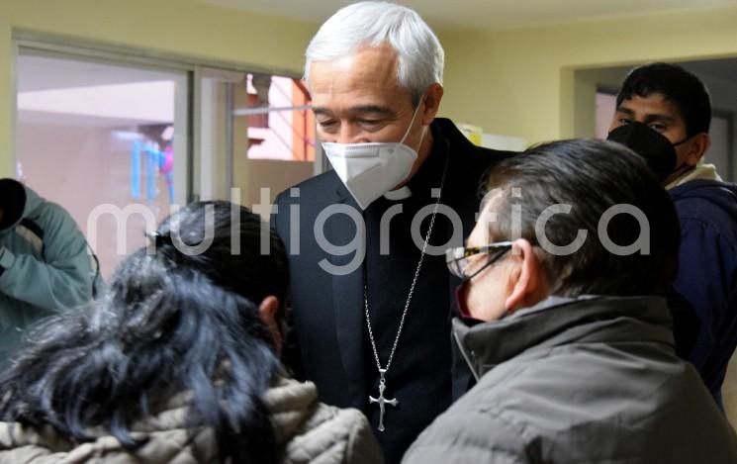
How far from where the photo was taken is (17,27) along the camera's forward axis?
13.7 ft

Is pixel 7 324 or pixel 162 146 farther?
pixel 162 146

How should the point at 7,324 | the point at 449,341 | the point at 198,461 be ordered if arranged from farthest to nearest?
the point at 7,324 → the point at 449,341 → the point at 198,461

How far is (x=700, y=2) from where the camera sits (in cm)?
539

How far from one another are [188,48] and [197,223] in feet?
13.3

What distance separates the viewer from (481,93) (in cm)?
646

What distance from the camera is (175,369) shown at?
102cm

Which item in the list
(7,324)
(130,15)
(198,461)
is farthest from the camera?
(130,15)

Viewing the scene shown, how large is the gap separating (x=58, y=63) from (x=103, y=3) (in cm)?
39

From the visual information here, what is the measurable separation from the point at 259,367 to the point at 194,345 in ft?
0.27

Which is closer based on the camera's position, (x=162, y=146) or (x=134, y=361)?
(x=134, y=361)

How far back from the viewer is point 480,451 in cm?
86

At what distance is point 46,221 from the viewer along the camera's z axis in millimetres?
3234

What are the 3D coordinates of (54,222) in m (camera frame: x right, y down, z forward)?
(-1.17, -0.04, 3.25)

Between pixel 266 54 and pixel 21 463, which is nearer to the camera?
pixel 21 463

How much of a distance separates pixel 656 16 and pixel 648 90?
4030mm

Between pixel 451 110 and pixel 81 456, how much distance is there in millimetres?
5827

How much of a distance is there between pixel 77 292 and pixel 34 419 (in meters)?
2.32

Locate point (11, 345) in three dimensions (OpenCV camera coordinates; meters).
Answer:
(-1.21, 0.39, 2.95)

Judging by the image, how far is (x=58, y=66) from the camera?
4.55 m

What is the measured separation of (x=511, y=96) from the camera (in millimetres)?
6340

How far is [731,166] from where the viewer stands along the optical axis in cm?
751

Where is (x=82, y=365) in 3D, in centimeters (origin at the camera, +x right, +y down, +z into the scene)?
(-34, 16, 104)
